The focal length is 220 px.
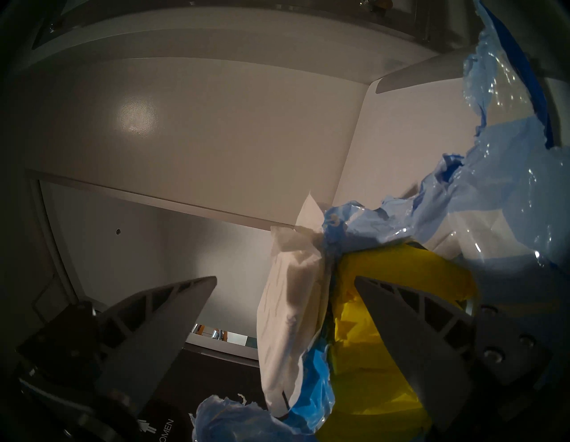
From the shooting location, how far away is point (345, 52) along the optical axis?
0.31 metres

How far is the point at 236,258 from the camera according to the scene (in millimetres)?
2755

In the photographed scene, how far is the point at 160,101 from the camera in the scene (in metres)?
0.57

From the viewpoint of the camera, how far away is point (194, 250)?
9.002 feet

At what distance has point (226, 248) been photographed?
2.70 m

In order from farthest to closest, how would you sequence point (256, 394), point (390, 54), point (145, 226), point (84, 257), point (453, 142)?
point (145, 226), point (84, 257), point (256, 394), point (390, 54), point (453, 142)

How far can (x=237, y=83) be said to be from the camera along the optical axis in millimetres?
538

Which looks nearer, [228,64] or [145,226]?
[228,64]

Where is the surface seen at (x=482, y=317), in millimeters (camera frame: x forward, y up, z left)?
(54, -29, -60)

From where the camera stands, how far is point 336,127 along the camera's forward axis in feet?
1.83

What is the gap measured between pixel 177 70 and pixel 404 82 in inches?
22.67

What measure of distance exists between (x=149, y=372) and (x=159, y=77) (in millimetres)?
736

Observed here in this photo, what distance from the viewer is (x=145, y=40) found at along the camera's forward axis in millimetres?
366

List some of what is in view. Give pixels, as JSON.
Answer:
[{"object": "torn blue package", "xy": [509, 192]}]

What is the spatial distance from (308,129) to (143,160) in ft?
1.74

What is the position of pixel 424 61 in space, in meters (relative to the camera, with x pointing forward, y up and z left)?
(0.225, 0.199, -0.173)

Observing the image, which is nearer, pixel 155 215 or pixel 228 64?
pixel 228 64

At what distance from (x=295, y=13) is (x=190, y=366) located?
138.3 centimetres
